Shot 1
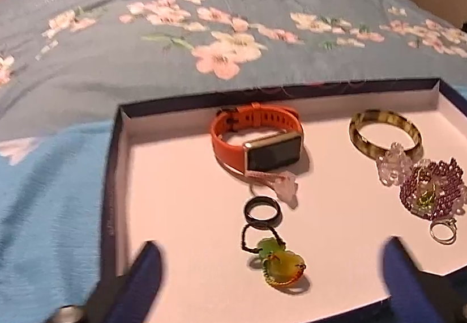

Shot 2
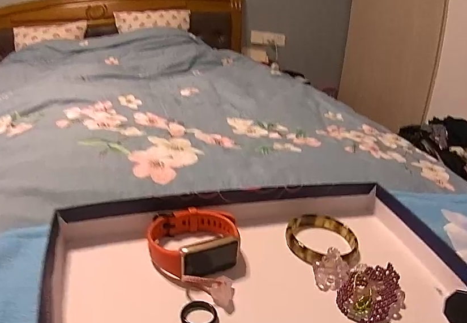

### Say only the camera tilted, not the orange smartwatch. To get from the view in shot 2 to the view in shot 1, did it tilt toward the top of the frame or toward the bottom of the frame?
Toward the bottom of the frame.

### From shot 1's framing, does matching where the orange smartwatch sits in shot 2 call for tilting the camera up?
Yes.

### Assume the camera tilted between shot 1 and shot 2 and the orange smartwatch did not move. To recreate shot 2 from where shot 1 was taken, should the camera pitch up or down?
Up.

